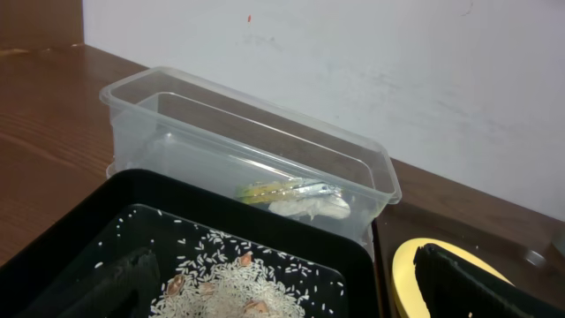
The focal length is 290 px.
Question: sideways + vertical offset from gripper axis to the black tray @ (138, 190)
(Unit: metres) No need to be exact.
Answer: The gripper should go 0.15m left and 0.08m down.

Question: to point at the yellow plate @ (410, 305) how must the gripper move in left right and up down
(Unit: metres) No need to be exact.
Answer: The move is 0.13m right and 0.20m down.

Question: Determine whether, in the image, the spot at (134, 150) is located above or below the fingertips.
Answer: The spot at (134, 150) appears above the fingertips in the image.

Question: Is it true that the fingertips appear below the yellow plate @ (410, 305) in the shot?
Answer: No.

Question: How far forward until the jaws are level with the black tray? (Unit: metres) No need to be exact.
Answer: 0.18m ahead.

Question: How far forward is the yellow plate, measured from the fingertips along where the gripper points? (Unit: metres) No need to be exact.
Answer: Roughly 0.13m ahead of the tips.

